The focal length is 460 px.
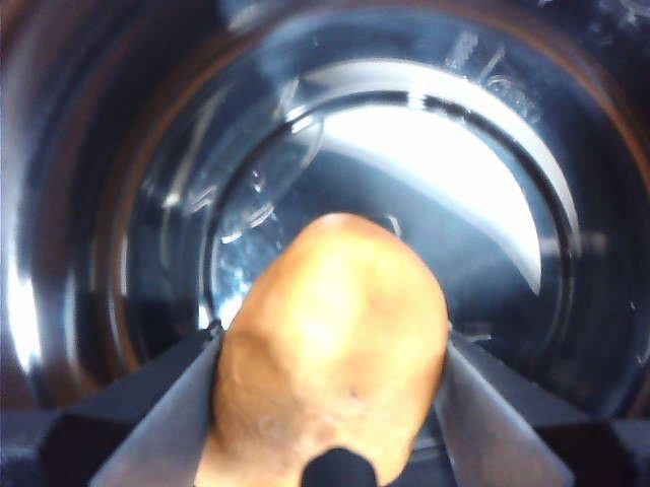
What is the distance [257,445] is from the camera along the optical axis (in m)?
0.090

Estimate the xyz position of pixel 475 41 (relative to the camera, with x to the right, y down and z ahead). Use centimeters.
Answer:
(4.4, -6.2, 14.3)

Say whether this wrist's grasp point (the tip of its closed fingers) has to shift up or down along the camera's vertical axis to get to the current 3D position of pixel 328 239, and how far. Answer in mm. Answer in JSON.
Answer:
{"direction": "up", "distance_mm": 26}

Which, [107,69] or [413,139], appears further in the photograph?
[413,139]

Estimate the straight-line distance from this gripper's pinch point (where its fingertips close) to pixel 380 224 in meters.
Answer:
0.049

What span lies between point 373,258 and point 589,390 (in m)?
0.109

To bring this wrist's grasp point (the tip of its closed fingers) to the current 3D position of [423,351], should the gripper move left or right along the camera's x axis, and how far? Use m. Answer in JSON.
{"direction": "right", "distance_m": 0.019}

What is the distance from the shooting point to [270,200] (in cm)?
16.9

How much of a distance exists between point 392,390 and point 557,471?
1.33 inches

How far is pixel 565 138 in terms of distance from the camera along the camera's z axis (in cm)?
15.4

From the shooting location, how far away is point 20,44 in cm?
8.2

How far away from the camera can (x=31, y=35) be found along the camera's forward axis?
8.3 centimetres

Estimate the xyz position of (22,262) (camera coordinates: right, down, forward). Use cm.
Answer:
(-6.9, 0.5, 10.3)

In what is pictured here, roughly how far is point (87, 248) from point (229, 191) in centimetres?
5.7

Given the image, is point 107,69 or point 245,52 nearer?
point 107,69

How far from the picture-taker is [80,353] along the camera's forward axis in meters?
0.119

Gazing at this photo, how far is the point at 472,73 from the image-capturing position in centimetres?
15.4

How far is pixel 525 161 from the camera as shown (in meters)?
0.166

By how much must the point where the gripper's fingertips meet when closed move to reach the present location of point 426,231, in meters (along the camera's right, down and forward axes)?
(0.034, -0.030, 0.035)

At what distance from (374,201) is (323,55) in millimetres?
53

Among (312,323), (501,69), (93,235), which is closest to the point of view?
(312,323)

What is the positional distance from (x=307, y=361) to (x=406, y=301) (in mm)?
26

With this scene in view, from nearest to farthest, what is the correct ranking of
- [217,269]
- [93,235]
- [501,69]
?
[93,235] → [501,69] → [217,269]

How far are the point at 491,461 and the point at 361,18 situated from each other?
121mm

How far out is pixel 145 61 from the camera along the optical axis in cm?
11.0

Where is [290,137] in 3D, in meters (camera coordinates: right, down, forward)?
(-0.015, -0.038, 0.168)

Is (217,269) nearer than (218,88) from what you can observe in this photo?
No
